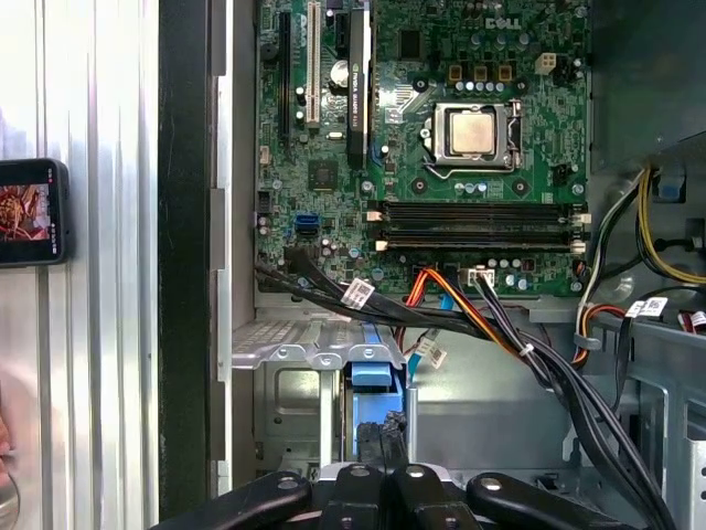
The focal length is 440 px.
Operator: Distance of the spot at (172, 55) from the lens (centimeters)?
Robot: The spot at (172, 55) has a depth from the camera of 16.3 centimeters.
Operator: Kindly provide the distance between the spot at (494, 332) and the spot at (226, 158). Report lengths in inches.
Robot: The vector from the spot at (494, 332) to the spot at (226, 158) has a length of 7.4 inches.
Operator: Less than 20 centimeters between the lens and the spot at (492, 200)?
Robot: No
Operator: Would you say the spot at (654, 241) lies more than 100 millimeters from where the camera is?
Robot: Yes
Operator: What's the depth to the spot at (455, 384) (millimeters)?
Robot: The z-distance from the camera to the spot at (455, 384) is 343 millimeters.
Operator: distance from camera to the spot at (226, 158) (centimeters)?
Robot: From where the picture was taken, the spot at (226, 158) is about 17.2 centimeters away.
